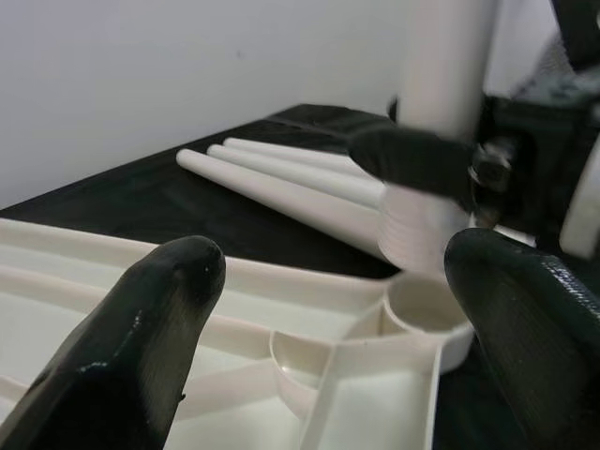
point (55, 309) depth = 26.6 centimeters
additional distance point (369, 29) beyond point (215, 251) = 71.0 centimeters
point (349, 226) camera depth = 31.2 centimeters
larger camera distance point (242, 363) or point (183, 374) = point (242, 363)
